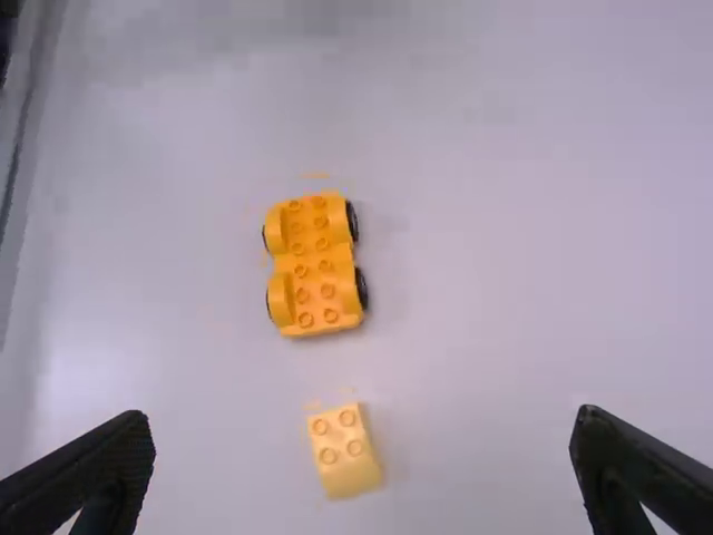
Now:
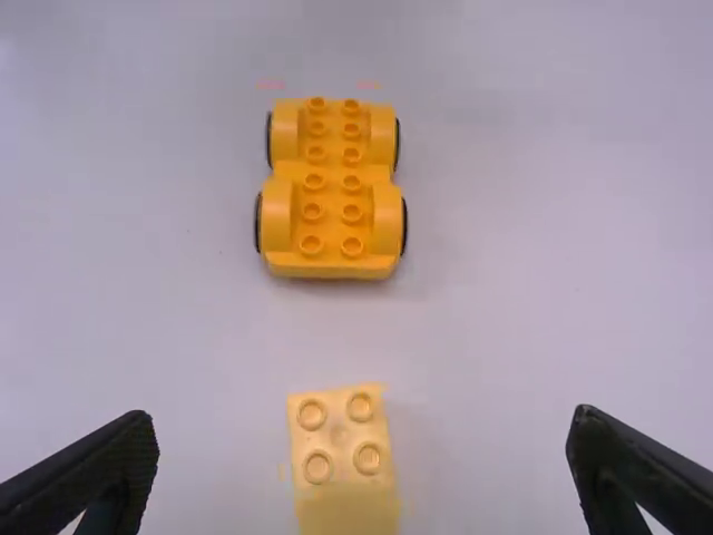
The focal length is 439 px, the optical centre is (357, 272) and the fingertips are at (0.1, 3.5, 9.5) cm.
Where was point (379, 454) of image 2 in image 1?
[361, 444]
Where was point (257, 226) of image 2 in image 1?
[269, 311]
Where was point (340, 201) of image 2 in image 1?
[318, 282]
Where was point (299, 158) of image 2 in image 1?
[287, 253]
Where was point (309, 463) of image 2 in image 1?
[323, 454]
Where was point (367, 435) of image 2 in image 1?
[353, 434]
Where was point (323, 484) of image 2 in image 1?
[333, 463]
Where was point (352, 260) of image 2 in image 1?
[332, 323]
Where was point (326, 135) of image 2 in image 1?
[302, 231]
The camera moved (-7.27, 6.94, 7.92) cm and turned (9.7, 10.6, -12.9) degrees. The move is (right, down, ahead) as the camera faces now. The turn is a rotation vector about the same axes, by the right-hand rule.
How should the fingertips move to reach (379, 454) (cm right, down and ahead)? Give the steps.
Match in image 1: (361, 444)
Lens distortion: small
Without the rotation = (361, 444) rotated by (-9.7, -10.6, 12.9) degrees = (224, 528)
Parallax in x = 224 − 379 = -155 px
Pixels from centre = 224 − 357 = -133 px
Depth = (focal length × move right − pixels from centre × move ahead) ÷ parallax = (439 × (-7.27) − (-133) × 7.92) ÷ (-155) = (-3191.53 − (-1053.36)) ÷ (-155) = -2138.17 ÷ (-155) = 13.8 cm
Right of the camera = (x − centre x) × depth ÷ focal length = (379 − 357) × 13.8 ÷ 439 = 0.7 cm
Down from the camera = (y − centre y) × depth ÷ focal length = (454 − 272) × 13.8 ÷ 439 = 5.7 cm
From the fingertips = (right, down, depth) − fingertips = (0.7, 5.7, 13.8) − (0.1, 3.5, 9.5) = (0.6, 2.2, 4.3) cm
If I closed now, would that point be between the fingertips? no
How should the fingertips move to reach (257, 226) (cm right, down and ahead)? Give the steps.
Match in image 1: (269, 311)
Lens distortion: small
Without the rotation = (269, 311) rotated by (-9.7, -10.6, 12.9) degrees = (161, 360)
Parallax in y = 360 − 226 = 134 px
Pixels from centre = 360 − 272 = 88 px
Depth = (focal length × move down − pixels from centre × move ahead) ÷ parallax = (439 × 6.94 − 88 × 7.92) ÷ 134 = (3046.66 − 696.96) ÷ 134 = 2349.7 ÷ 134 = 17.5 cm
Right of the camera = (x − centre x) × depth ÷ focal length = (257 − 357) × 17.5 ÷ 439 = -4.0 cm
Down from the camera = (y − centre y) × depth ÷ focal length = (226 − 272) × 17.5 ÷ 439 = -1.8 cm
From the fingertips = (right, down, depth) − fingertips = (-4.0, -1.8, 17.5) − (0.1, 3.5, 9.5) = (-4.1, -5.3, 8.0) cm
If I closed now, would that point be between the fingertips? no
